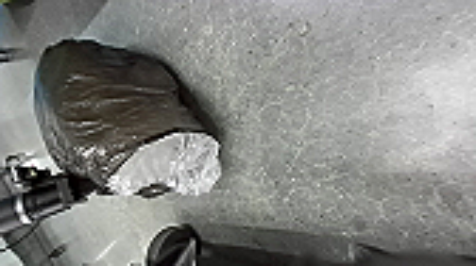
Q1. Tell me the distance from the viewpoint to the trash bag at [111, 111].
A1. Approximately 0.384 m.

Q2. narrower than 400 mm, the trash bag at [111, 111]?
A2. Yep.

